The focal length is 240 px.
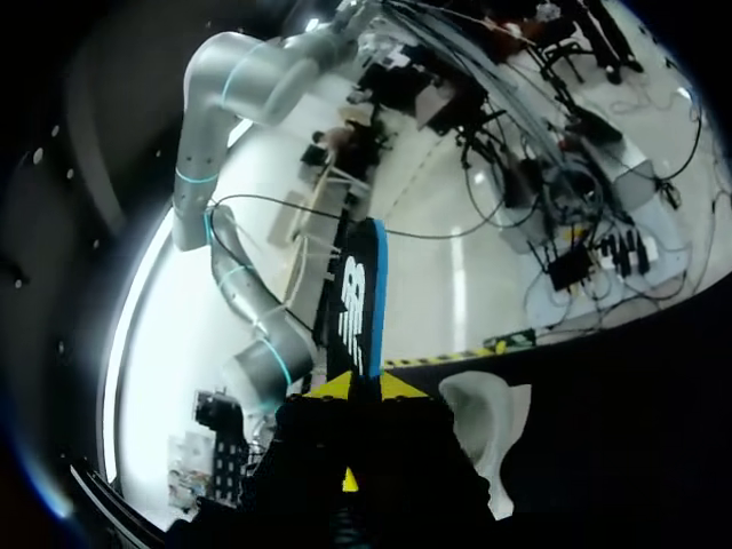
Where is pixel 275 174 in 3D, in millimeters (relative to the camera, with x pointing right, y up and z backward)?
(-1523, 1759, -3523)

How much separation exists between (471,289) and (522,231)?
0.590 m

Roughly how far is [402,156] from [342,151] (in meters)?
1.212

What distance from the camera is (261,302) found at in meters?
0.422

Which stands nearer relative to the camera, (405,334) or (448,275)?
(448,275)

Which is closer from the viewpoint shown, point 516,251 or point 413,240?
point 516,251

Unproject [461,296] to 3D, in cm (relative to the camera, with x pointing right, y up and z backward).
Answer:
(57.3, -9.8, -139.0)

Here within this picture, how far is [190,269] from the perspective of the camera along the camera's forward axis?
247.3 cm

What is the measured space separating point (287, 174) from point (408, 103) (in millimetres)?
2822

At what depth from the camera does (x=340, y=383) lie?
97mm

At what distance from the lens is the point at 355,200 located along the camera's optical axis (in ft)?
13.041

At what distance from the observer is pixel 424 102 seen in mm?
959

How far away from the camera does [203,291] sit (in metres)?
2.481

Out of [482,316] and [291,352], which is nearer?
[291,352]

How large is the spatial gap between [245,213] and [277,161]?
1206 mm

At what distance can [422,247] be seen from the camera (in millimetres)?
1932

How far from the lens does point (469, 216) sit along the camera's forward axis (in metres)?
1.543
